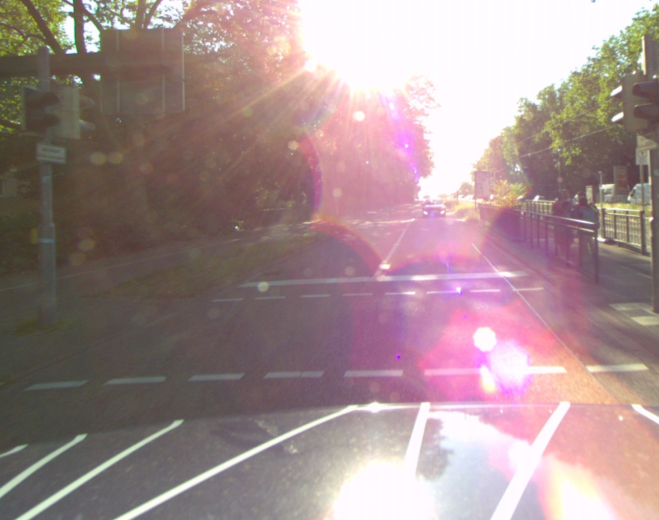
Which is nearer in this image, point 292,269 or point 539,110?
point 292,269

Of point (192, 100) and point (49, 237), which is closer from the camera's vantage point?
point (49, 237)

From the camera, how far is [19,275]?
36.9 ft

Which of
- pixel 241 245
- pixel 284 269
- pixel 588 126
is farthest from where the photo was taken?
pixel 588 126

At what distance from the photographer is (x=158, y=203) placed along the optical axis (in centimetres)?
2014

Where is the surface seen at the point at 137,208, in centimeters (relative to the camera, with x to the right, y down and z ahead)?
(-615, -184, 1560)

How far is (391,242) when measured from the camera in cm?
1560

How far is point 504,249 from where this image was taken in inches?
453

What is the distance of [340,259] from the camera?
12179mm

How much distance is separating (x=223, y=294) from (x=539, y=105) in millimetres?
71780

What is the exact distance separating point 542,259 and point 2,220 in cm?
1300

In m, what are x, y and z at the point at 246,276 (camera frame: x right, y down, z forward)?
(-1.72, 0.32, 10.12)

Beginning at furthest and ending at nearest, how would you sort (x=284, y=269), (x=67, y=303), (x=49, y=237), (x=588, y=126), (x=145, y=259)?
(x=588, y=126) → (x=145, y=259) → (x=49, y=237) → (x=284, y=269) → (x=67, y=303)

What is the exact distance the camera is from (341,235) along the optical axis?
19.8 meters

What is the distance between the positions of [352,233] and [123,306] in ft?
44.0

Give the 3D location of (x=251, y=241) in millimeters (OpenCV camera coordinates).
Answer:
(-2840, -795, 17568)

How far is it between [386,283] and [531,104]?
65079 mm

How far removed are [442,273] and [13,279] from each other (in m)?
9.40

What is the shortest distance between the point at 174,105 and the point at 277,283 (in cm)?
460

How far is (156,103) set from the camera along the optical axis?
393 inches

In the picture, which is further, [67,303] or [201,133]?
[201,133]

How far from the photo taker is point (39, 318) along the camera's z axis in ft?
24.7

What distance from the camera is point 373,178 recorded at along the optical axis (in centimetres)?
7057
